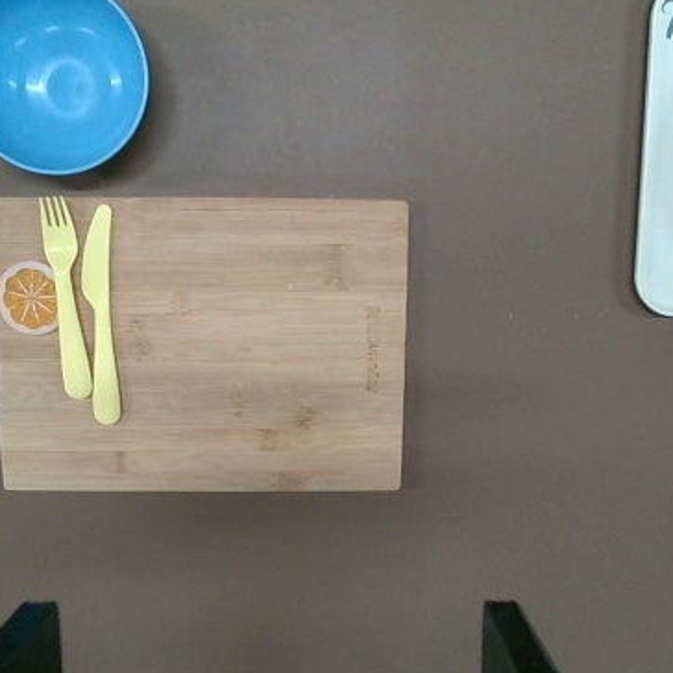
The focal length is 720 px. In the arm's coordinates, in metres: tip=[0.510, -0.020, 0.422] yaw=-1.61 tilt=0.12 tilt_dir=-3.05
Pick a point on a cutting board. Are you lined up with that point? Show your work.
Cutting board: at (261, 309)
Where the gripper would land: (296, 316)
Offset right in the image ≈ -0.027 m
Offset up in the image ≈ 0.006 m
Image right, in the arm's axes = (cos(yaw), sin(yaw)) = (cos(-1.61), sin(-1.61)) = (-0.039, -0.999)
Image up, in the arm's axes = (-sin(yaw), cos(yaw)) = (0.999, -0.039)
Move = offset right · image right + offset up · image up = -0.027 · (-0.039, -0.999) + 0.006 · (0.999, -0.039) = (0.007, 0.027) m
Target = tip + move = (0.510, -0.020) + (0.007, 0.027) = (0.517, 0.007) m
Length of the move = √(0.007² + 0.027²) = 0.028 m
Lined up (within 0.02 m)? 0.028 ≥ 0.02, so no
